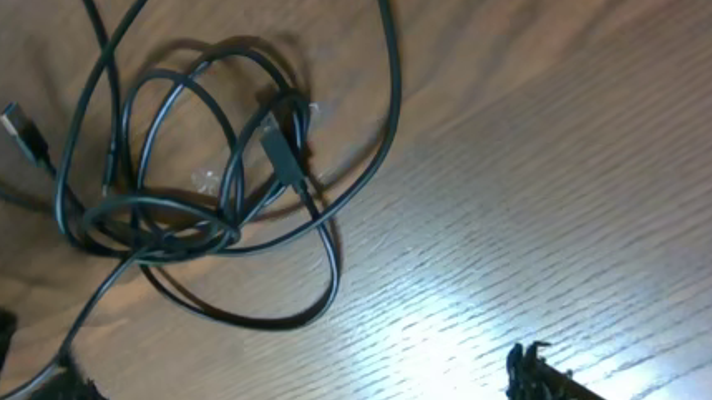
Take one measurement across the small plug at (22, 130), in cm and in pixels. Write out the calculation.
Real span ≈ 3.9 cm
Edge pixels: (6, 108), (47, 163)
Span in the image = √((47 - 6)² + (163 - 108)²) = 69 px
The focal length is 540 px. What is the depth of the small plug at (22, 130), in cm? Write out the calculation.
Depth = focal length · real span / span in the image = 540 · 3.9 / 69 = 30.5 cm
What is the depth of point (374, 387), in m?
0.306
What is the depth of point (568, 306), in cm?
25.9
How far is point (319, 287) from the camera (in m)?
0.296
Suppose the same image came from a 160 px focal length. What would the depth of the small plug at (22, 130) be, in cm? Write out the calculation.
Depth = focal length · real span / span in the image = 160 · 3.9 / 69 = 9.0 cm
